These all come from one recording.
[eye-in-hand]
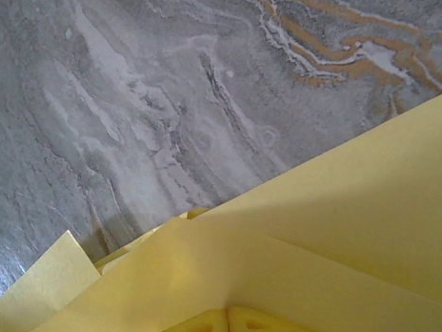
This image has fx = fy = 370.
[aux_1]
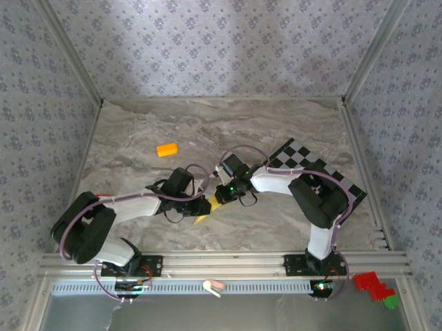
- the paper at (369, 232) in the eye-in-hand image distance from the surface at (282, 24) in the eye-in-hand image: 4.7 centimetres.
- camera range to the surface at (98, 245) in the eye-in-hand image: 11.1 centimetres.
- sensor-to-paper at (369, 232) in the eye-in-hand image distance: 7.4 centimetres.
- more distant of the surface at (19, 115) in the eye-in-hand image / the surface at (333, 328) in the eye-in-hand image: The surface at (19, 115) in the eye-in-hand image.
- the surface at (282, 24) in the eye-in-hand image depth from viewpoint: 8.0 centimetres.
